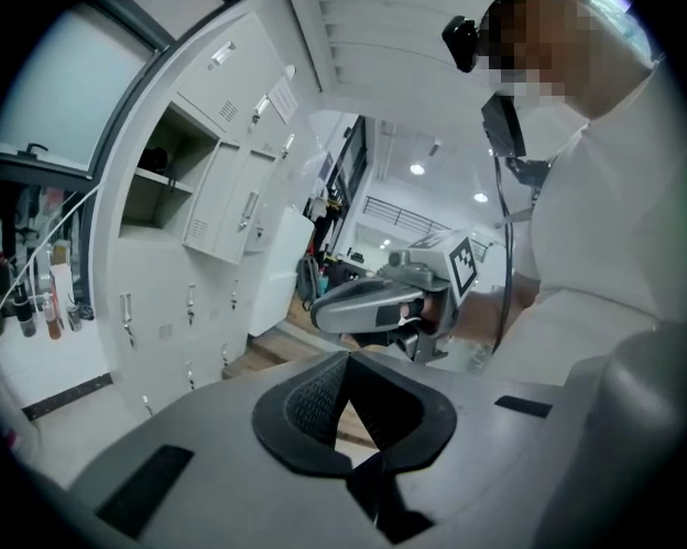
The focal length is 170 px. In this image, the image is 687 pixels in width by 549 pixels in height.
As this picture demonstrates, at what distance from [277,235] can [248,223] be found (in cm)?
59.5

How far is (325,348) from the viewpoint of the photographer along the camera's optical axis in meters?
1.533

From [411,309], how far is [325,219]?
6.997 ft

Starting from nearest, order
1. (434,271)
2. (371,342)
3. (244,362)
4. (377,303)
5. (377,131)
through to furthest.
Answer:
(377,303) < (434,271) < (371,342) < (244,362) < (377,131)

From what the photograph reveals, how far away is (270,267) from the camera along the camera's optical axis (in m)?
1.132

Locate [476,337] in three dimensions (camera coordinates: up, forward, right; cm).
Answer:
(-9.8, 20.9, 20.5)

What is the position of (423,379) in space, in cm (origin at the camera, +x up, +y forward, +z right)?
(-5.0, 6.7, 3.8)

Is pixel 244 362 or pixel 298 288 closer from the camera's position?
pixel 244 362

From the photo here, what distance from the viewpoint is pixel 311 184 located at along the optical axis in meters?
1.302

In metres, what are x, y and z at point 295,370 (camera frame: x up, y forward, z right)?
(-0.050, 0.078, -0.025)

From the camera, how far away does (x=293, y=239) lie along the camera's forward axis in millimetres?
1308

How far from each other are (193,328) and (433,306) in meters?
0.985

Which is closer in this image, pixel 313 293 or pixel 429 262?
pixel 429 262

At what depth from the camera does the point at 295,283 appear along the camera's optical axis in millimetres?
1623

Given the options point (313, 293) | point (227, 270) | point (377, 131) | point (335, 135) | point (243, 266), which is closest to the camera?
point (227, 270)

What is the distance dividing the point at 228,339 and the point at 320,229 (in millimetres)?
1647

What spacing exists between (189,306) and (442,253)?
918 mm

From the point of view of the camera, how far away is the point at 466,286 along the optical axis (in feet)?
0.513

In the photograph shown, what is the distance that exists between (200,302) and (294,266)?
3.044 ft

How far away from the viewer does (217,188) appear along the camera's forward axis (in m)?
0.479

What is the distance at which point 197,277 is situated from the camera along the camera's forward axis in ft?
1.946

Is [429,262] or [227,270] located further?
[227,270]

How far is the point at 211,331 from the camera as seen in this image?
30.37 inches
